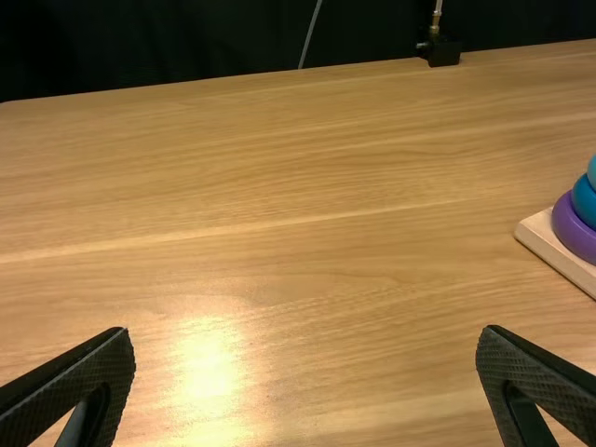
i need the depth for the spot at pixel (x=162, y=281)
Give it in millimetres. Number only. 274
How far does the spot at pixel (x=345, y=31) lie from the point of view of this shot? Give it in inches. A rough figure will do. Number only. 23
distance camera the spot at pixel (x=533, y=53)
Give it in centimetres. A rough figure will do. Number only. 57
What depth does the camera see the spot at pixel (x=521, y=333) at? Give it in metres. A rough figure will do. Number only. 0.22
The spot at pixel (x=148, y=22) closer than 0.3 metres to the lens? no
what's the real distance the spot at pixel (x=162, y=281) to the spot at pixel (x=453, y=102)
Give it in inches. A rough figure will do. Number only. 16
